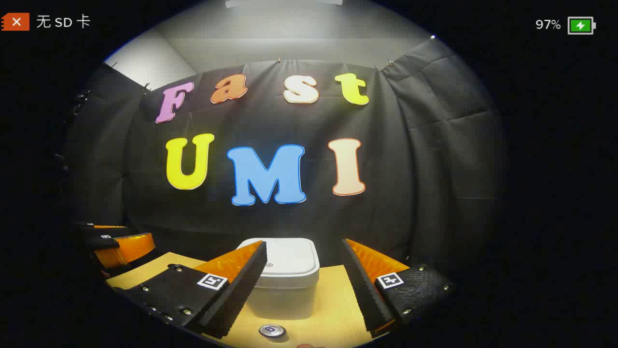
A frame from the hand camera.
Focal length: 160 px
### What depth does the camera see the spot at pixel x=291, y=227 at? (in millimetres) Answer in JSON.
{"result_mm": 673}

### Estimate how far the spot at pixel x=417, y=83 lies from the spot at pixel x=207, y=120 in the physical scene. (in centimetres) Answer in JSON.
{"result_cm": 118.5}

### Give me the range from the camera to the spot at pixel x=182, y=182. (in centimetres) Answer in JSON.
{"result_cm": 55.6}

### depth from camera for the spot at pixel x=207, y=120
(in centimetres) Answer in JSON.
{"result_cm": 59.3}

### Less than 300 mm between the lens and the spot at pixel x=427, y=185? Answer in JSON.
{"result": false}

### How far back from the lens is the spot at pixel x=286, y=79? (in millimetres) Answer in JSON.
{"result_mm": 663}

